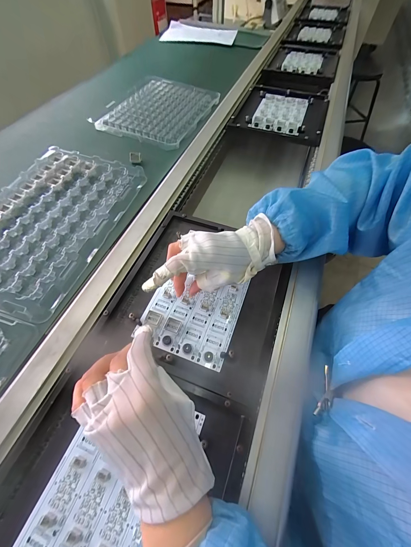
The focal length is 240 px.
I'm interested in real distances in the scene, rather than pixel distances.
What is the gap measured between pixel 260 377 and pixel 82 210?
1.322 feet

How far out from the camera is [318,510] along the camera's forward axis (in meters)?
0.25

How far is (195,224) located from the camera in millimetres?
437

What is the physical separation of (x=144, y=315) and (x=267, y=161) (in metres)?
0.61

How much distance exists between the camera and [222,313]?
0.35m

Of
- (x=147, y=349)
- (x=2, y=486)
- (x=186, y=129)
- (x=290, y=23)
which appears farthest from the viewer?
(x=290, y=23)

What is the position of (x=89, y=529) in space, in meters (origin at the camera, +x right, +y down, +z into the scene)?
(-0.112, 0.247, 0.231)

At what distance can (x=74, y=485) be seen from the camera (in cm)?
24.7

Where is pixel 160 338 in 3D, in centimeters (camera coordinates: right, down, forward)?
(-6.2, 9.0, 32.8)

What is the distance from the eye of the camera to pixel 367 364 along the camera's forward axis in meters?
0.22

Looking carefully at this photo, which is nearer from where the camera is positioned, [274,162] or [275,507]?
[275,507]

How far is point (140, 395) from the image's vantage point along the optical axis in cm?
18.5

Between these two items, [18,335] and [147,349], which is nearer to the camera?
[147,349]

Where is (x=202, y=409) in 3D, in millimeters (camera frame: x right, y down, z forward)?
(-3, 162, 284)

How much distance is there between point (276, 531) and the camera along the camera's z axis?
0.731 feet

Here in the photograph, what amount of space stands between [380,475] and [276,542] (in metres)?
0.12

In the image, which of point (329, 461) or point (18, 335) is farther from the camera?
point (18, 335)

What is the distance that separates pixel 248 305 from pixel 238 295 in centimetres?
2.7

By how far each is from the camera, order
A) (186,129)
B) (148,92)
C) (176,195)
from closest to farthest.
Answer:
1. (176,195)
2. (186,129)
3. (148,92)

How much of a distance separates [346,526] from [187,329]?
0.24m

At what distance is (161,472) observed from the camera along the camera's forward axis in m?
0.17

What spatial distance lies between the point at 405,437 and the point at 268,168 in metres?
0.72

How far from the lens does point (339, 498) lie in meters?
0.22
